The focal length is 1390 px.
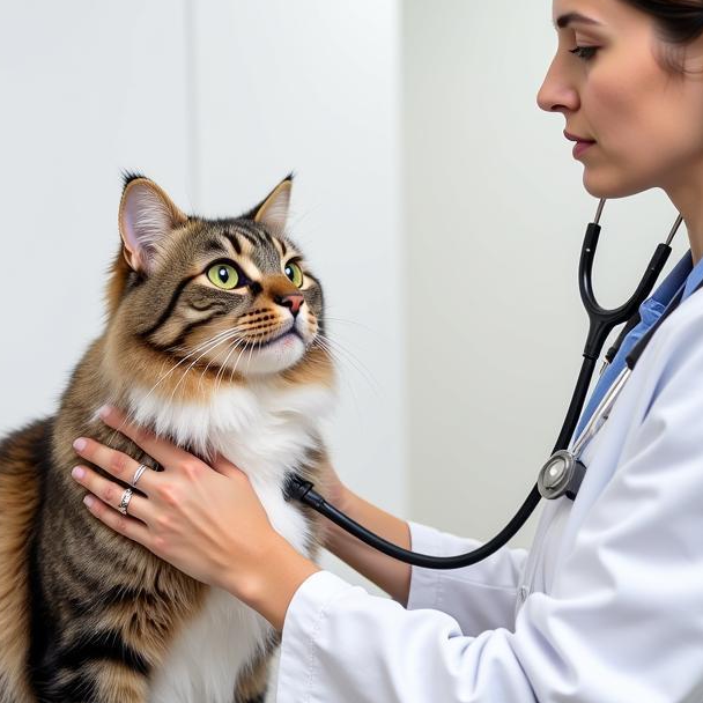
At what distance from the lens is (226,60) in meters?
2.24

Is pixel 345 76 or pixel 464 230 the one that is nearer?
pixel 345 76

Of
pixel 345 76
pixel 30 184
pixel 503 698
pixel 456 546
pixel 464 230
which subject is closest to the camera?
pixel 503 698

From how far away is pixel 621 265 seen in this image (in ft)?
10.6

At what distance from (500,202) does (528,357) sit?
0.39m

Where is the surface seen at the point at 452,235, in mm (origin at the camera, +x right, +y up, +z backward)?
(256, 293, -3563)

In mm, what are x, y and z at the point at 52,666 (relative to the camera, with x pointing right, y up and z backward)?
(-284, -299, -1304)

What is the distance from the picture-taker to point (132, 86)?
6.87 ft

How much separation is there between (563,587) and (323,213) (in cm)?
142

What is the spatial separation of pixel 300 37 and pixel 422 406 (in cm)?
146

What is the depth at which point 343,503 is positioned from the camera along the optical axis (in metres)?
1.58

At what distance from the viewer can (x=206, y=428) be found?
4.35ft

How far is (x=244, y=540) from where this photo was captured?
1.22 metres

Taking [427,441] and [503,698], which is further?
[427,441]

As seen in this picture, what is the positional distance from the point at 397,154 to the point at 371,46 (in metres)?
0.19

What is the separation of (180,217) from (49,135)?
2.11 feet

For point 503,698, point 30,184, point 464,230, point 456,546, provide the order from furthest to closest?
1. point 464,230
2. point 30,184
3. point 456,546
4. point 503,698

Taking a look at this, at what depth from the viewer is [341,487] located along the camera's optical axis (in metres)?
1.61

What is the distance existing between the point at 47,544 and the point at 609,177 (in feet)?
2.11

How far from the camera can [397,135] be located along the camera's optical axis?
254 cm

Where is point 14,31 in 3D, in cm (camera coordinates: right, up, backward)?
(-46, 44, -193)

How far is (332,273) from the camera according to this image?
240cm
